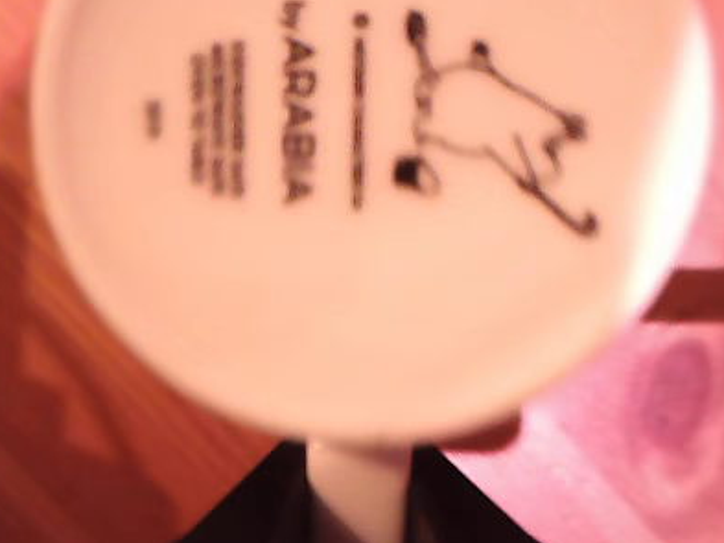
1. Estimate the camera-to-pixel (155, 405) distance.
~0.178 m
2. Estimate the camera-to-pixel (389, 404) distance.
~0.084 m
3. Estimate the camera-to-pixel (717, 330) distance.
~0.174 m
